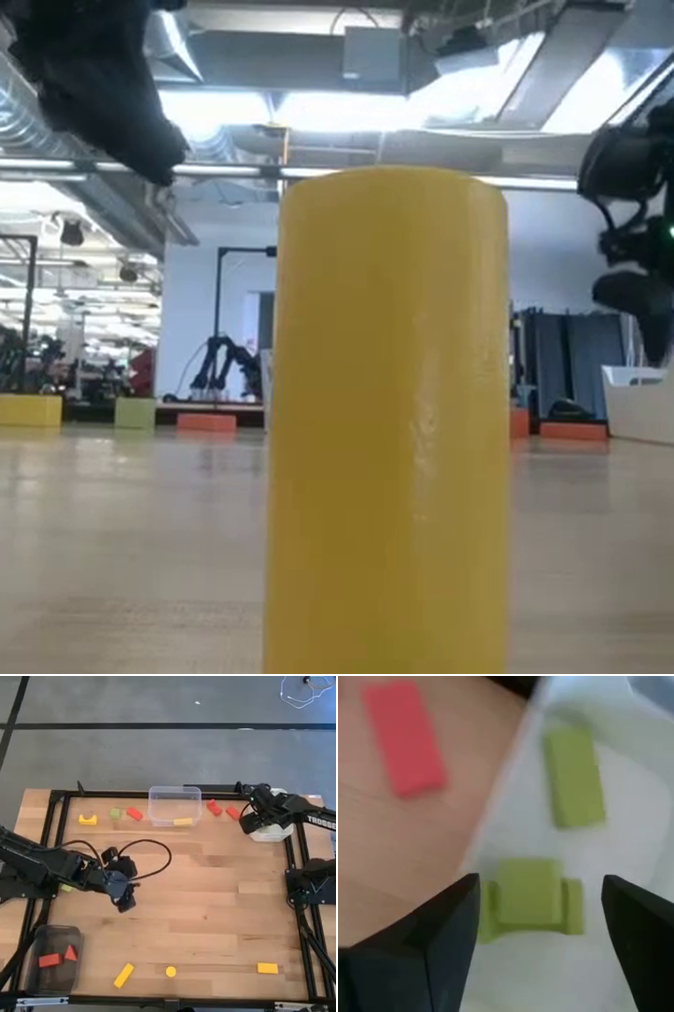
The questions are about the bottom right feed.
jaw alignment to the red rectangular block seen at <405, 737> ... left 7 cm, up 5 cm
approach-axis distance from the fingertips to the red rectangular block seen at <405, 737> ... 8 cm
